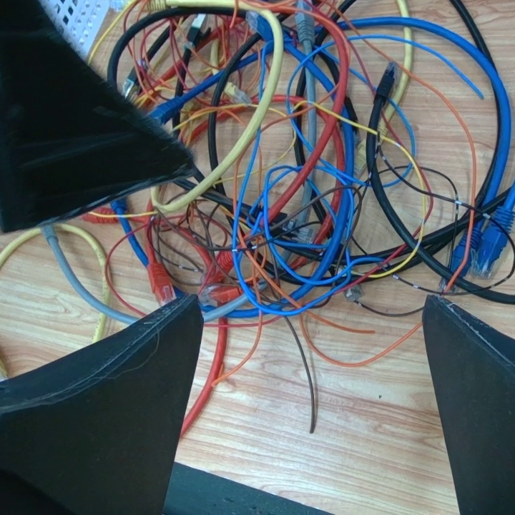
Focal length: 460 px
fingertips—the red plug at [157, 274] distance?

21.6 cm, roughly.

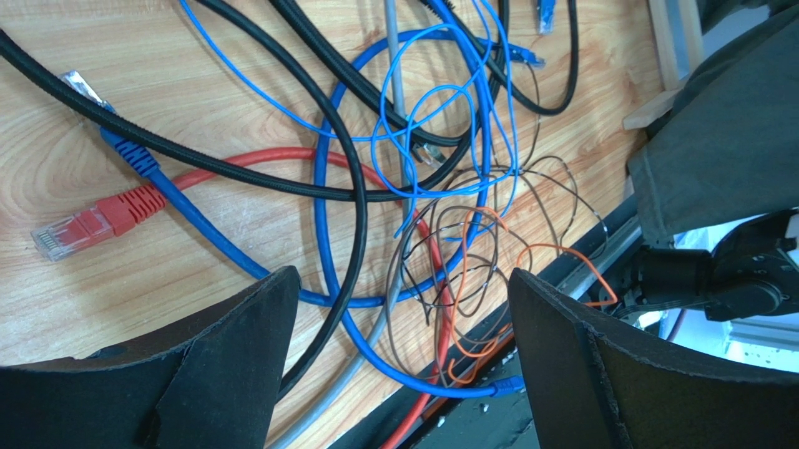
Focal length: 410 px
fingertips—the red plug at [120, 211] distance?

11.2 cm, roughly.

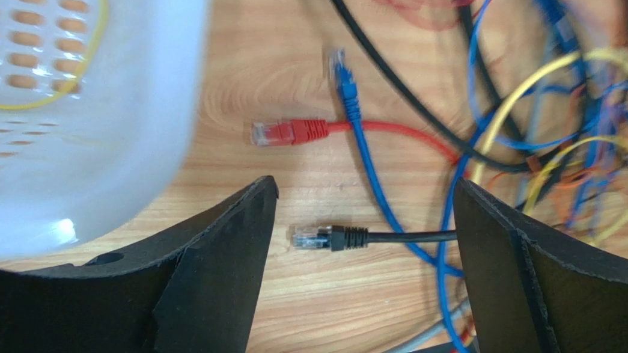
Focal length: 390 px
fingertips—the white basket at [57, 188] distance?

9.4 cm, roughly.

